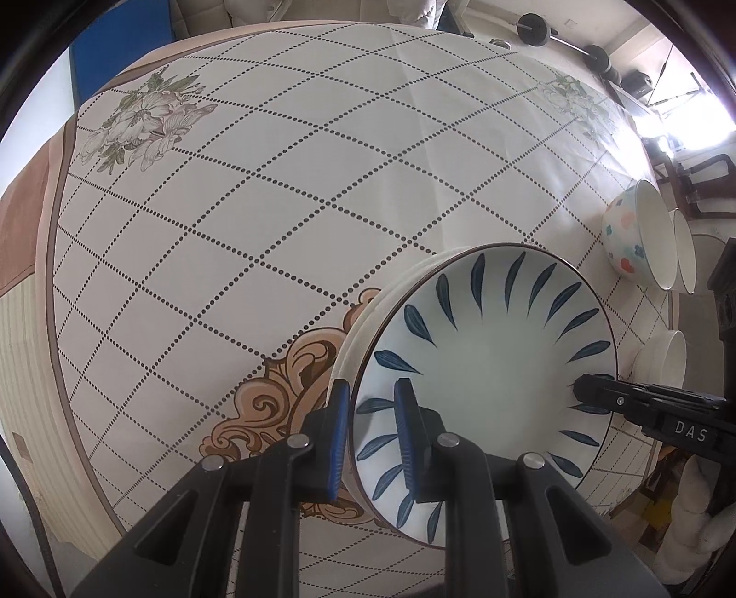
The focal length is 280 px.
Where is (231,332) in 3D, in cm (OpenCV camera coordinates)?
(-9.6, 1.3, 17.9)

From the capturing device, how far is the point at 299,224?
18.3cm

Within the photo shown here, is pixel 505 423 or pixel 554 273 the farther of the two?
pixel 505 423

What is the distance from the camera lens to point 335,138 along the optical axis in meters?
0.18

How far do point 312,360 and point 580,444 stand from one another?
0.20m

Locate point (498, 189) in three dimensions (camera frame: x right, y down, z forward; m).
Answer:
(0.106, -0.102, 0.200)

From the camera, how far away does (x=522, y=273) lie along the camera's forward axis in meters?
0.14

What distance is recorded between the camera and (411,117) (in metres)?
0.19

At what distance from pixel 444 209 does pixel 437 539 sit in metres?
0.22

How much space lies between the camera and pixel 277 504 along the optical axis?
5.3 cm

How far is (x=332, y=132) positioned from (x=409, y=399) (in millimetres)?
195

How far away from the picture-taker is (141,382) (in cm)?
16.9

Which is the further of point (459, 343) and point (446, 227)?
point (446, 227)

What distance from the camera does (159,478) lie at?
0.558ft

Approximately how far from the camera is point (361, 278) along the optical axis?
0.19 metres

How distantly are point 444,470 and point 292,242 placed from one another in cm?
16.4

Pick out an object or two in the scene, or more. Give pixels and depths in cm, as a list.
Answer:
- tabletop [284, 194]: 18.1 cm

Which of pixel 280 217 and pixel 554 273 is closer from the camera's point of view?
pixel 554 273
